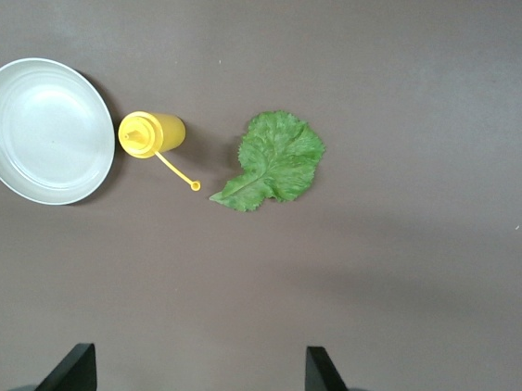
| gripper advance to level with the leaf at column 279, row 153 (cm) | 34.5 |
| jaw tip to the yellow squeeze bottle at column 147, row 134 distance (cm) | 25.7 |
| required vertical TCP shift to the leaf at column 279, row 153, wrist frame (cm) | up by 11.8 |
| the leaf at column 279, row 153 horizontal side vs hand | right |
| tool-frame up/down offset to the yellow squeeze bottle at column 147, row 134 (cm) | up by 12.6 |
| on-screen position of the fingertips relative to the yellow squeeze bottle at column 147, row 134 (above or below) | below |
